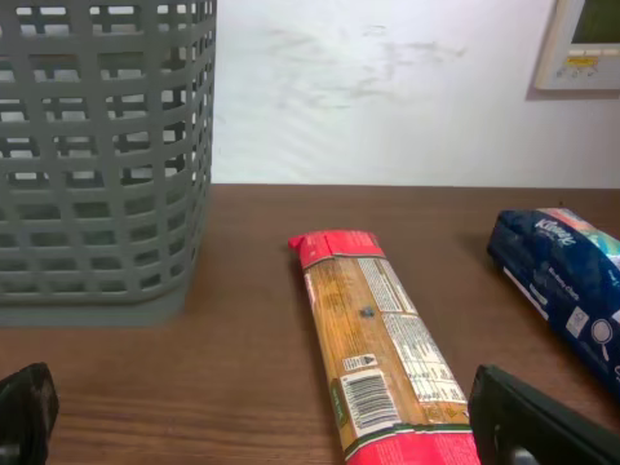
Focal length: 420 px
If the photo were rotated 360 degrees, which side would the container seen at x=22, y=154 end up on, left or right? left
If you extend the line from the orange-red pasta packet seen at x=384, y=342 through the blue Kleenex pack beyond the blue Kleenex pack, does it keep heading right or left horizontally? right
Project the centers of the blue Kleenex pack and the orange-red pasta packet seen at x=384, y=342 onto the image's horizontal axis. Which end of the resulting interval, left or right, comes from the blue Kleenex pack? right
